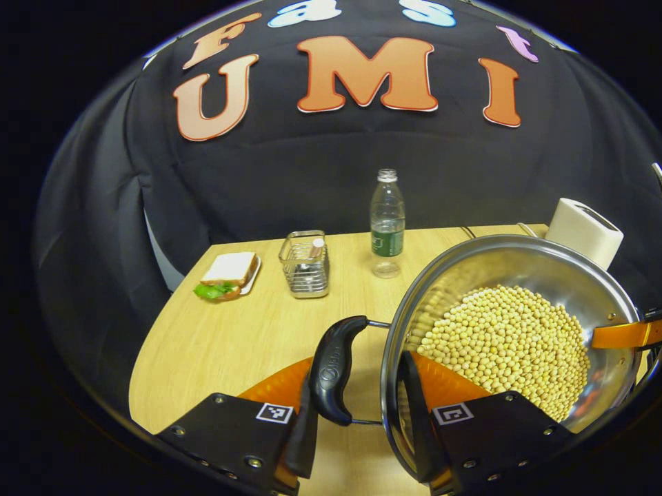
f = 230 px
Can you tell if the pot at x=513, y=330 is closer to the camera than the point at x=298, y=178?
yes

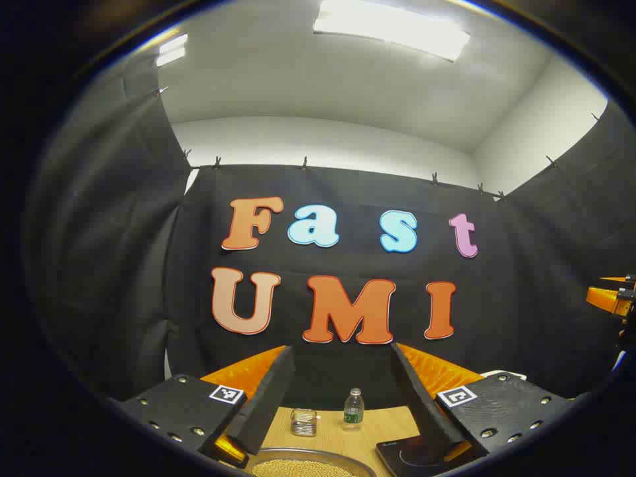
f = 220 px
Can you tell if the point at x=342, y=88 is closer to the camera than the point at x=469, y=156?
yes

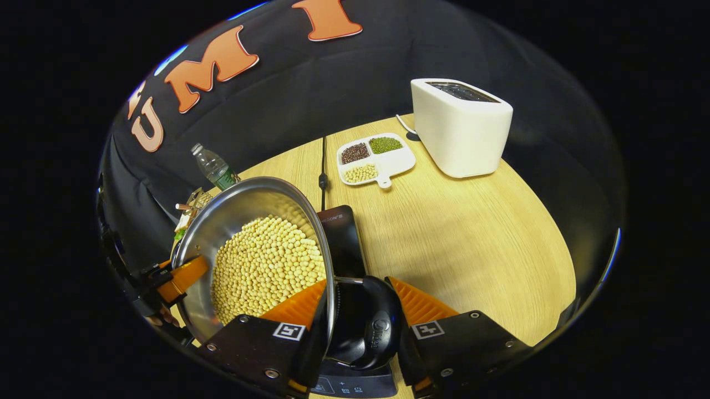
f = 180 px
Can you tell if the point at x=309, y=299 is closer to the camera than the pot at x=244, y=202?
yes

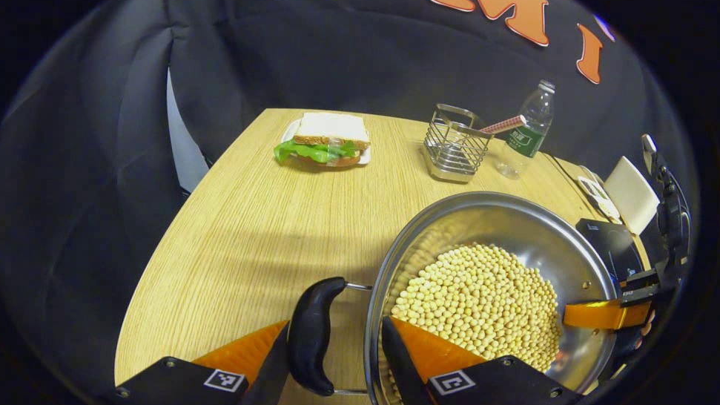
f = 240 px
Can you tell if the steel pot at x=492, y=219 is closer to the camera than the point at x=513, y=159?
yes

